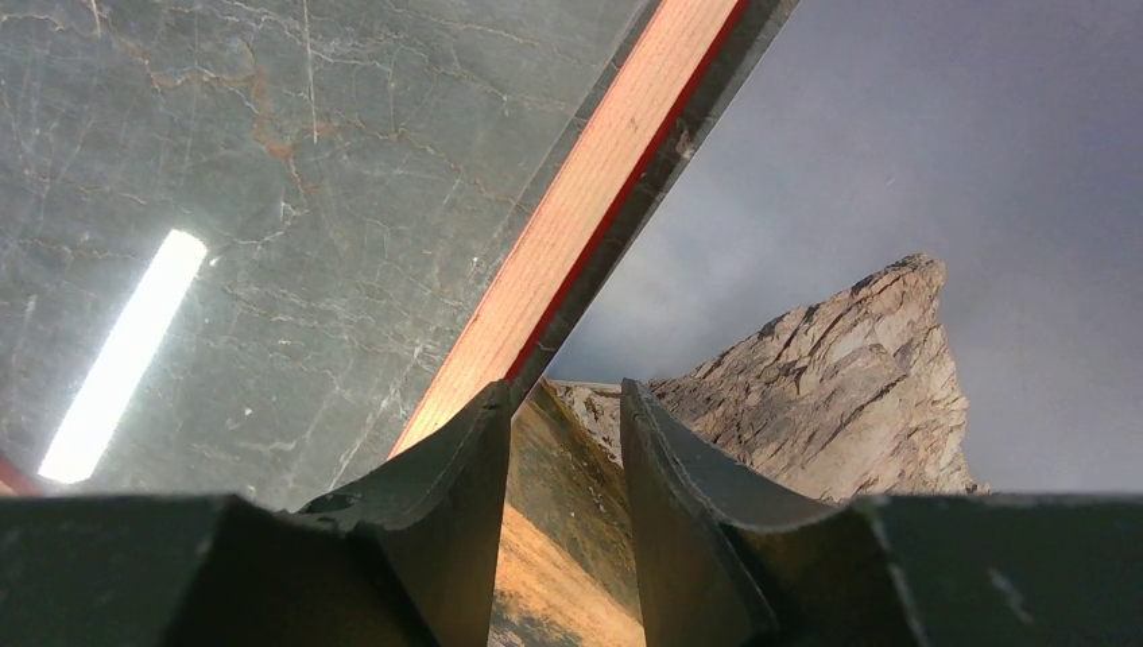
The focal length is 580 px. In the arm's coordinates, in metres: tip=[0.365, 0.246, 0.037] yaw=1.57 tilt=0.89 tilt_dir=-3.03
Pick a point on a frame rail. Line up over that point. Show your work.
Frame rail: pixel (580, 229)
Where the gripper would land: (572, 385)
Error right in the picture: about 0.003 m
Error up in the picture: about 0.042 m
Picture right, in the arm's axes = (cos(yaw), sin(yaw)) = (cos(1.57), sin(1.57)) = (0.001, 1.000)
Picture up, in the arm's axes = (-sin(yaw), cos(yaw)) = (-1.000, 0.001)
Move = error right * picture right + error up * picture up = 0.003 * (0.001, 1.000) + 0.042 * (-1.000, 0.001) = (-0.042, 0.003) m
Goal = tip + move = (0.365, 0.246) + (-0.042, 0.003) = (0.323, 0.249) m
Distance to move = sqrt((-0.042)^2 + 0.003^2) = 0.042 m
Lined up already (within 0.02 m)? 0.042 >= 0.02, so no
